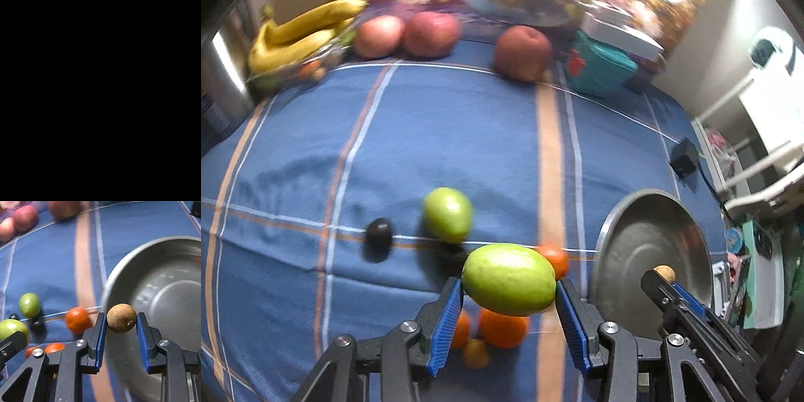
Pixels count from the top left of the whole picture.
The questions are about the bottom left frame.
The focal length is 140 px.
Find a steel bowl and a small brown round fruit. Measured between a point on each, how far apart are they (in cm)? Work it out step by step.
Steel bowl: pixel (189, 297), depth ≈ 18.5 cm
Small brown round fruit: pixel (121, 318), depth ≈ 10.7 cm
Gap across the image ≈ 10.0 cm
Depth gap = 18.5 - 10.7 = 7.8 cm
Total distance = √(gap across the image² + depth gap²) = √(10.0² + 7.8²) = 12.7 cm
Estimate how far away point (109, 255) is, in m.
0.227
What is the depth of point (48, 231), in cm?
28.1
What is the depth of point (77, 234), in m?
0.257
